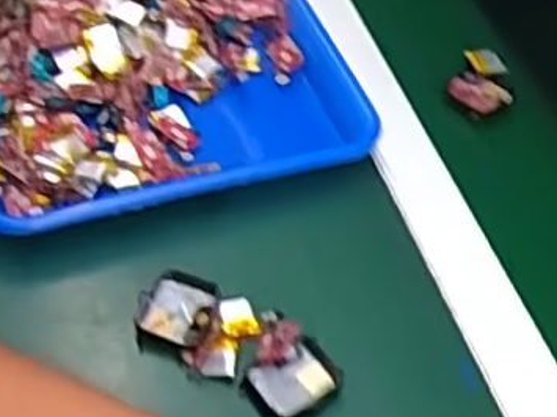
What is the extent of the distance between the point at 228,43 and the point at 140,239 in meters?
0.162

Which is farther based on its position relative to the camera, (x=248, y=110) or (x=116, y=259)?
(x=248, y=110)

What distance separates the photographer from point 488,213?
1.939 feet

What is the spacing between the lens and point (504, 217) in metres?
0.581

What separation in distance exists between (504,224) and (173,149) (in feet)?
0.660

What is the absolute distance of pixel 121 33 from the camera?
0.622 m

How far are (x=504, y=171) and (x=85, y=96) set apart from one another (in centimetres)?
26.3

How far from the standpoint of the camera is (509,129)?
61.8 centimetres

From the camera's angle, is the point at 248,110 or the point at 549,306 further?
the point at 248,110

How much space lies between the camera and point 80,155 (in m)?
0.558

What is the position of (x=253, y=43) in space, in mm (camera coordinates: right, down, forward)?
(-17, -113, 649)

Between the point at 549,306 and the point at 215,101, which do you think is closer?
the point at 549,306

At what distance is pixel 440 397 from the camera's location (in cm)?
56.5

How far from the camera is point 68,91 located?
59.0 centimetres

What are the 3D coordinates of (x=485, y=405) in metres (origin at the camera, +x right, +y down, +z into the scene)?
(0.116, 0.110, 0.561)

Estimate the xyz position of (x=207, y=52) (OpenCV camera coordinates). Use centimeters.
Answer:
(-4.6, -10.3, 62.7)

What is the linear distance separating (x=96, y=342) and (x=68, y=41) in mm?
204

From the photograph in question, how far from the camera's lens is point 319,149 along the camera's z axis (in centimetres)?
57.6

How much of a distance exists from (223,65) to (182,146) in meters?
0.076

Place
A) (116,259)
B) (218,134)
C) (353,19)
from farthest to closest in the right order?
(353,19) > (218,134) > (116,259)

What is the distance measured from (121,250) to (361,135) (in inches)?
6.18

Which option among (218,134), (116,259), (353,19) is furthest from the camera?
(353,19)

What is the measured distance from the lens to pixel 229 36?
63.8 cm
